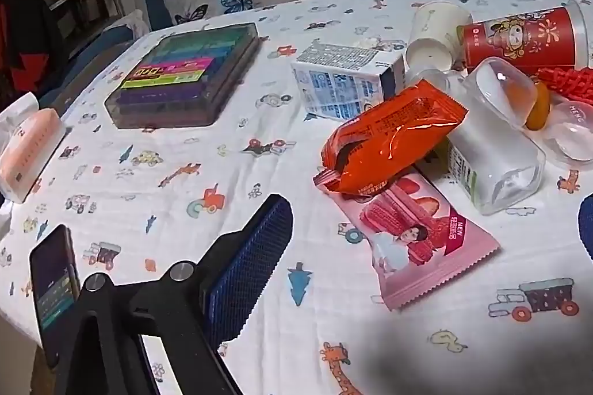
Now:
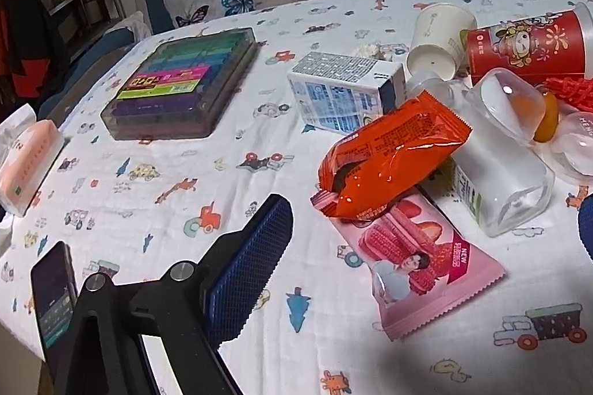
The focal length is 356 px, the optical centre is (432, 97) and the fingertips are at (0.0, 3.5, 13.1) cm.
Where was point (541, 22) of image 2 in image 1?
[533, 17]
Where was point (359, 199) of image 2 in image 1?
[360, 175]
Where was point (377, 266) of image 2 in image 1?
[377, 238]
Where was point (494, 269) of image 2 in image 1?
[489, 243]
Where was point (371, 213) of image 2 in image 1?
[372, 188]
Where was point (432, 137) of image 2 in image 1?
[430, 118]
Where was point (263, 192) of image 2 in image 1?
[265, 178]
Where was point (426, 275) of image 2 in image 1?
[424, 247]
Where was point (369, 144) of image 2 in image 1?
[370, 126]
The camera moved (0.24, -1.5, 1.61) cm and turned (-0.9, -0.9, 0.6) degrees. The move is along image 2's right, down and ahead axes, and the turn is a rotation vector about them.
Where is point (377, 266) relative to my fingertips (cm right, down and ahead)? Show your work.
In image 1: (377, 238)
Lens distortion: too large to triangulate
Estimated depth ~ 18.7 cm
Right of the camera ~ -3.2 cm
Down from the camera ~ 9.8 cm
Offset = (right, down, depth) - fingertips = (-3.2, 9.8, 18.7) - (0.0, 3.5, 13.1) = (-3.2, 6.3, 5.6) cm
Would the fingertips close on that exact spot? no
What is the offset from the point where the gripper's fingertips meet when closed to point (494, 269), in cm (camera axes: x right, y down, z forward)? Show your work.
In image 1: (489, 243)
Lens distortion: too large to triangulate
Estimated depth ~ 19.2 cm
Right of the camera ~ 3.7 cm
Down from the camera ~ 10.3 cm
Offset = (right, down, depth) - fingertips = (3.7, 10.3, 19.2) - (0.0, 3.5, 13.1) = (3.7, 6.8, 6.1) cm
Would the fingertips close on that exact spot? no
